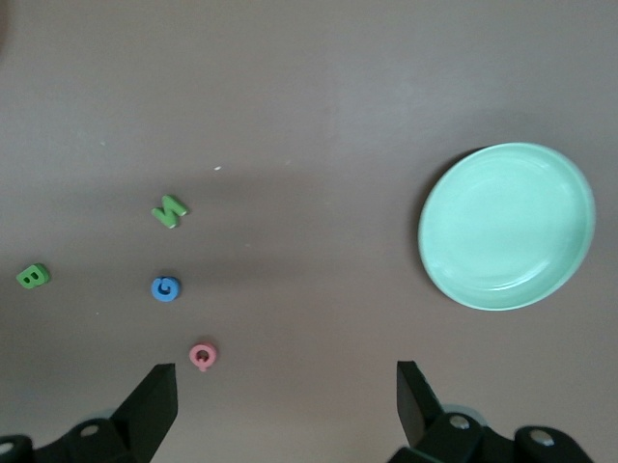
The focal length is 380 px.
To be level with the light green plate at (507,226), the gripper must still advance 11 inches.
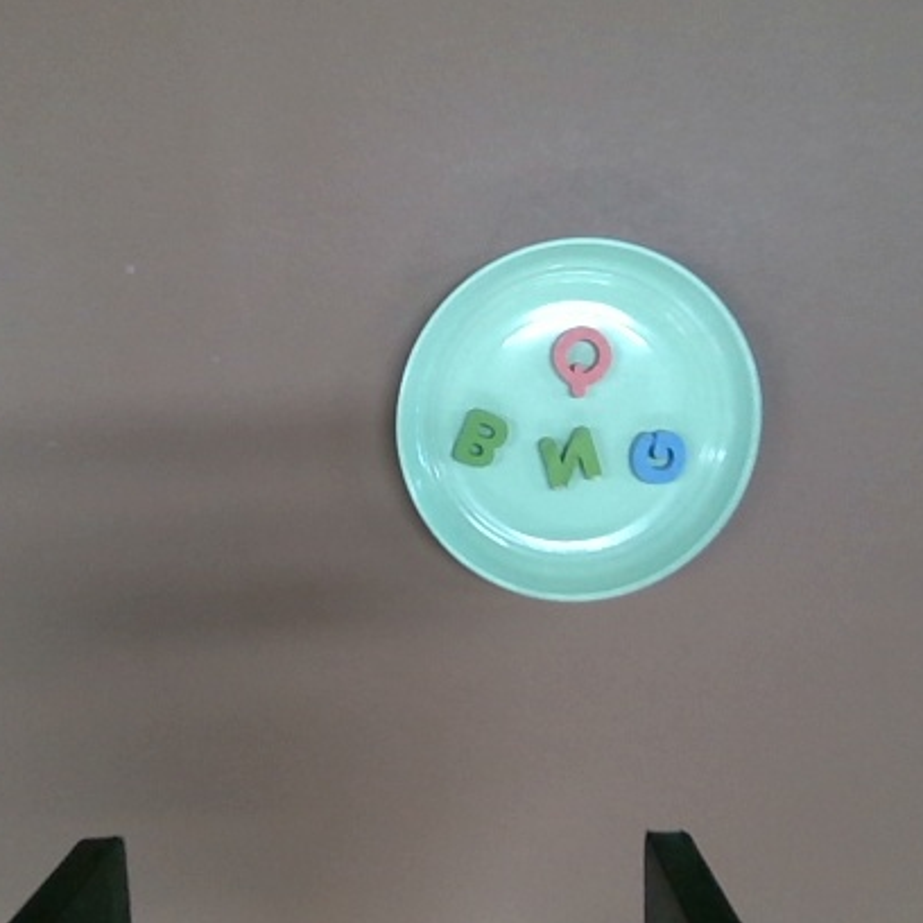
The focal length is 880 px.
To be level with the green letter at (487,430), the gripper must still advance 13 inches.
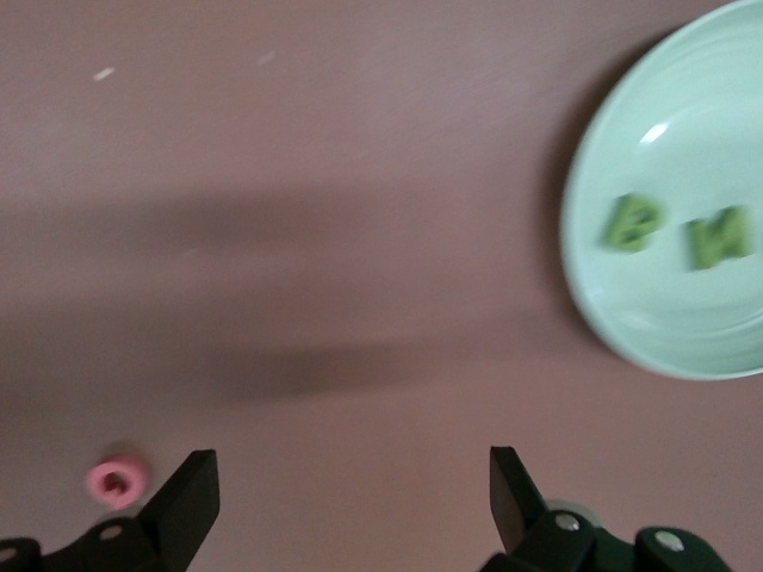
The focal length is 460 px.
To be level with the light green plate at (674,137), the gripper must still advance 4 inches.
